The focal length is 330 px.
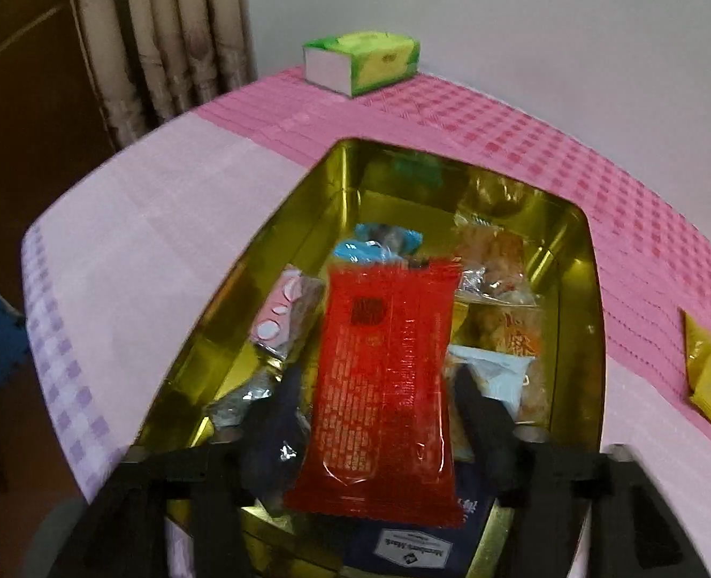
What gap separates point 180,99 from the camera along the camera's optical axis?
64.6 centimetres

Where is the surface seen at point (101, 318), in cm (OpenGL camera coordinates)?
(-18.7, -2.2, -18.8)

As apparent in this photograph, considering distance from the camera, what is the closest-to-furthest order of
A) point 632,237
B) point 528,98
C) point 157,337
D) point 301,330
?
point 301,330 < point 157,337 < point 632,237 < point 528,98

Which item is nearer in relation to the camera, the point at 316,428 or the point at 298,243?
the point at 316,428

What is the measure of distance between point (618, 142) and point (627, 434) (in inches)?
14.25

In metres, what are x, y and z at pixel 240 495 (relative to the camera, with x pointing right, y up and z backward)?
(-0.028, -0.048, -0.063)

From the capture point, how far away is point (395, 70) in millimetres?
372

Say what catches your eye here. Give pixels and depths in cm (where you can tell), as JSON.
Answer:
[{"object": "green box", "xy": [361, 62], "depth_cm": 32.7}, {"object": "gold tin", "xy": [581, 308], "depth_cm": 15.0}, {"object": "blue wrapper", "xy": [364, 249], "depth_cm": 18.3}, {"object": "dark blue packet", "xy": [415, 553], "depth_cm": 9.9}, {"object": "curtain", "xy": [163, 18]}, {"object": "yellow packet", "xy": [706, 372]}]

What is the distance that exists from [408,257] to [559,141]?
31.2 cm

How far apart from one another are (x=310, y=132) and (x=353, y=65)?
11.4 cm

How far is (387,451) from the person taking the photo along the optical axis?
0.10 m

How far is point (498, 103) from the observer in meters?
0.37

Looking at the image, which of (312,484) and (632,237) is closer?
(312,484)

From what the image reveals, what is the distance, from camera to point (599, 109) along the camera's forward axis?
0.28m

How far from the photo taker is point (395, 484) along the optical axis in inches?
3.62

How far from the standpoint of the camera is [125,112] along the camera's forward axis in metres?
0.55

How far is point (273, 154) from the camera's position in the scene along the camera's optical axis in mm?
286

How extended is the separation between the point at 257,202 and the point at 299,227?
0.08m
